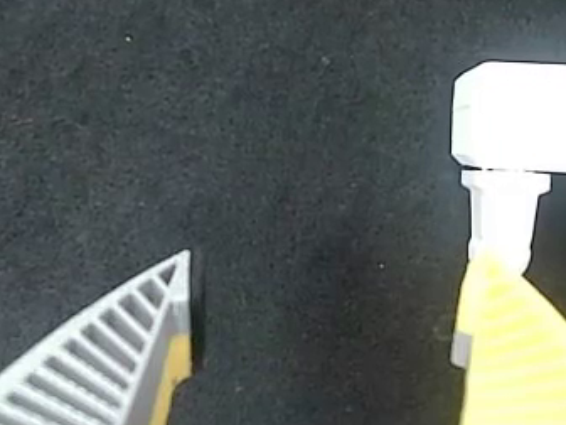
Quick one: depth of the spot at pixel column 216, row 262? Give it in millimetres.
Around 170 mm
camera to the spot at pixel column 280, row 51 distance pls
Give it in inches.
Around 6.8 in
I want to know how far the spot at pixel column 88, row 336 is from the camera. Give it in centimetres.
Around 10.8 cm
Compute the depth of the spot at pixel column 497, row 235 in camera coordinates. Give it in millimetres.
Around 157 mm
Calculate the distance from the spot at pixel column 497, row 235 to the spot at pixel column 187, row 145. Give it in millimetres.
Around 68 mm
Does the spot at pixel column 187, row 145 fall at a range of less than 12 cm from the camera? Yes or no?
No
